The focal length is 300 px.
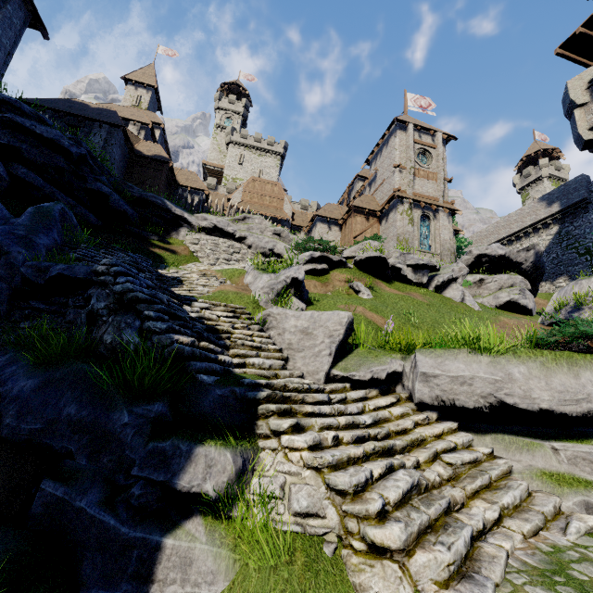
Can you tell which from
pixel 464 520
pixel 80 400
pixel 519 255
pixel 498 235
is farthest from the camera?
pixel 498 235

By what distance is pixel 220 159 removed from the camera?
56719 mm

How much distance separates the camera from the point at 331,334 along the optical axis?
22.6ft

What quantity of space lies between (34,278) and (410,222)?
27.1 metres

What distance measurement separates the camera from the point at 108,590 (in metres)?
3.00

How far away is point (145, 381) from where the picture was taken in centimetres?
366

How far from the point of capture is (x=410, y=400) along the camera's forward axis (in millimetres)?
6523

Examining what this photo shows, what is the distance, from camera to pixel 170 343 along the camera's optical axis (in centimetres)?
477

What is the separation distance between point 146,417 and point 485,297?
22.8 meters

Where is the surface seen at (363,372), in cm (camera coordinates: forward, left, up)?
(626, -142, -161)

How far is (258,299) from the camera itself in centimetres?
977

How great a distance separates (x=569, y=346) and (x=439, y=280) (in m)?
11.5

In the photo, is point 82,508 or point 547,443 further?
point 547,443

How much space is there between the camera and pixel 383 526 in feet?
9.23

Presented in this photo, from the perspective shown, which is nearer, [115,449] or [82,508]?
[115,449]

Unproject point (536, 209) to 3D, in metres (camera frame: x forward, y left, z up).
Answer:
(31.25, -25.34, 9.13)

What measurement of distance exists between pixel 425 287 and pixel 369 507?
53.0 feet

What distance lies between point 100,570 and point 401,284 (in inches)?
625

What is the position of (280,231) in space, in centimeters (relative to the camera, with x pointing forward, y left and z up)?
(2183, 119, 481)

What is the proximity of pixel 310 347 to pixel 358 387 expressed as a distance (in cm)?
138

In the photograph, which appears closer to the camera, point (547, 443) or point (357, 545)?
point (357, 545)

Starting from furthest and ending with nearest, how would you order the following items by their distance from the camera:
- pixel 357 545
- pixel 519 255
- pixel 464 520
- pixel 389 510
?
1. pixel 519 255
2. pixel 464 520
3. pixel 389 510
4. pixel 357 545

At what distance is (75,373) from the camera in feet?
13.7
